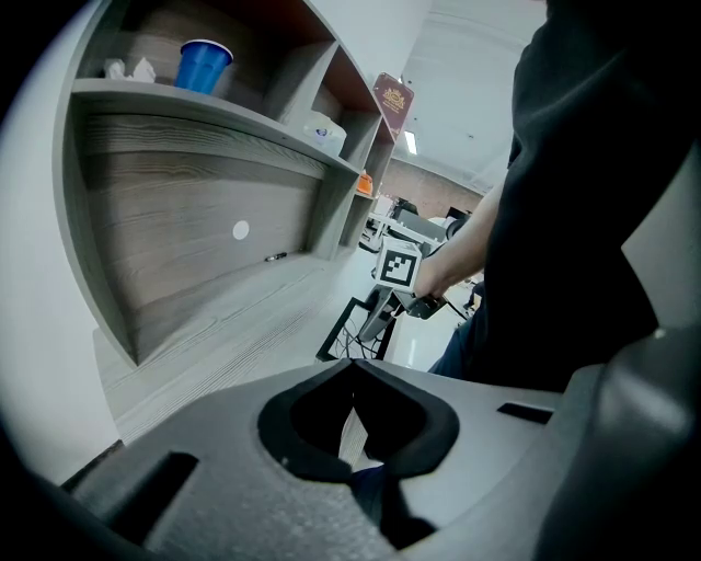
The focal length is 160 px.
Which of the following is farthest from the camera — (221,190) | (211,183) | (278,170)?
(278,170)

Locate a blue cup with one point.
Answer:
(204,64)

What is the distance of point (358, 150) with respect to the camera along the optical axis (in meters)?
0.466

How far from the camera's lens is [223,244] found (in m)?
0.340

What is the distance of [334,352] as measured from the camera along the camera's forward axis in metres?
0.303

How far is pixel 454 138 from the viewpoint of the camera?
2.505 m

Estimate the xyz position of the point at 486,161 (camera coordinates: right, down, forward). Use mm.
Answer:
(3073, -2608, 2590)

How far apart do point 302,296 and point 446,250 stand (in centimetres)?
34.3

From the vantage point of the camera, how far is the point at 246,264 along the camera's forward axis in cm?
43.6

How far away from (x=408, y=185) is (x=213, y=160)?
551.5cm

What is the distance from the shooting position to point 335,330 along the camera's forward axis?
13.26 inches

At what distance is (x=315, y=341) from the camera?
1.032ft

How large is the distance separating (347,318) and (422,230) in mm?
2689

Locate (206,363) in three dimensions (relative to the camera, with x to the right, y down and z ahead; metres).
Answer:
(-0.225, 0.135, 0.195)

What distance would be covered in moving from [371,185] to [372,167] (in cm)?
13.1

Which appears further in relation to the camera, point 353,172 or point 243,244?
point 353,172

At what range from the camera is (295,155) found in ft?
1.203

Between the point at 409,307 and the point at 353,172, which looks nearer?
the point at 409,307
